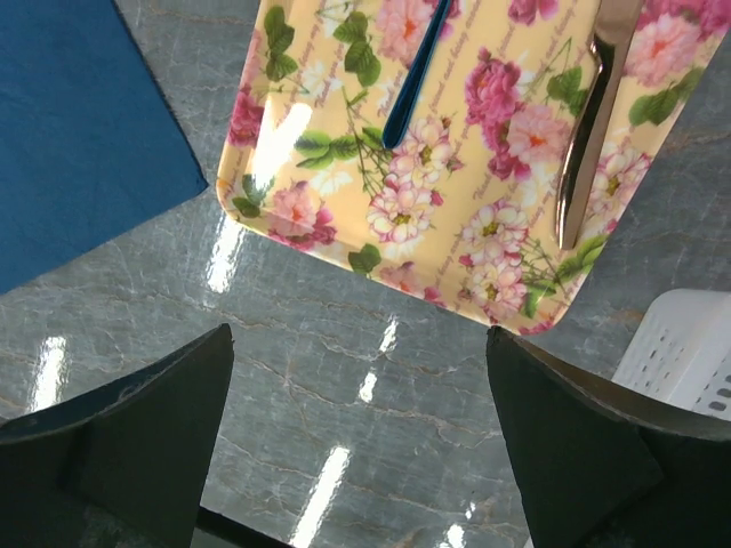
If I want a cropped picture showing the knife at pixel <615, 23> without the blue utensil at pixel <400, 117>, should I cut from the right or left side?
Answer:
left
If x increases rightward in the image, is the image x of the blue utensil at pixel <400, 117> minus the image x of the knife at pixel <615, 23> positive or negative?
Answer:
negative
